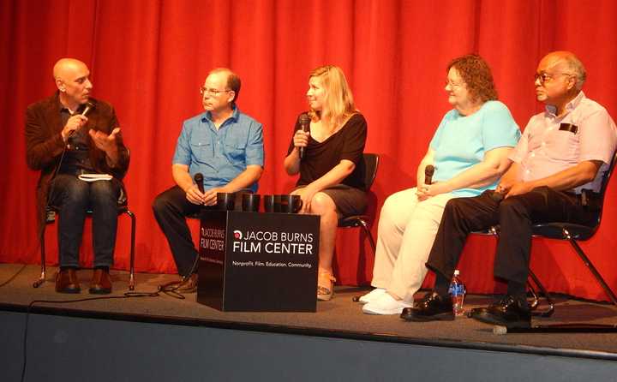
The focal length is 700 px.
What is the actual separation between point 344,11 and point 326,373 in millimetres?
2589

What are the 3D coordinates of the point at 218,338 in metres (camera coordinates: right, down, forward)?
(-0.33, 0.54, 2.59)

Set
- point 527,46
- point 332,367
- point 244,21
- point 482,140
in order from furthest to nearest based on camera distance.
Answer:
point 244,21
point 527,46
point 482,140
point 332,367

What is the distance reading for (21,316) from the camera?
281cm

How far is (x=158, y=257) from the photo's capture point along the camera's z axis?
4.75 m

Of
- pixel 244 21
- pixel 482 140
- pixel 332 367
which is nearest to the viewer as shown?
pixel 332 367

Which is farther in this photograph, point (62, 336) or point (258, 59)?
point (258, 59)

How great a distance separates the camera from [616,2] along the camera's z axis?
3.68 metres

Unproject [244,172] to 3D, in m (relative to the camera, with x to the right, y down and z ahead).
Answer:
(-0.34, -0.10, 3.79)

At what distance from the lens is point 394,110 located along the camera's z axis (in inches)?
168

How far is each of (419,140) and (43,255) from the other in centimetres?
222

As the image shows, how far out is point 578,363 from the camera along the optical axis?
2184mm

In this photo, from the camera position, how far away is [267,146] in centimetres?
454

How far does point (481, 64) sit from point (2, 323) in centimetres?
236

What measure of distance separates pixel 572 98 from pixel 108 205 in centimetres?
226

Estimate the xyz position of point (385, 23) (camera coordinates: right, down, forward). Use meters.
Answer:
(0.46, -1.01, 4.24)

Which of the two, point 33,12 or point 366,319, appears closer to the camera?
point 366,319

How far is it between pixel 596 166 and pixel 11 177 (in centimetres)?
403

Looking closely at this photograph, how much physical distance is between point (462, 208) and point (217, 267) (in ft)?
3.51

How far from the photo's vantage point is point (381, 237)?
3383 mm

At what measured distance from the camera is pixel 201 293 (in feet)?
10.4

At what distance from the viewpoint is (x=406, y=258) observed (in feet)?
9.86

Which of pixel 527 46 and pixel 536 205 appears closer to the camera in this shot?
pixel 536 205
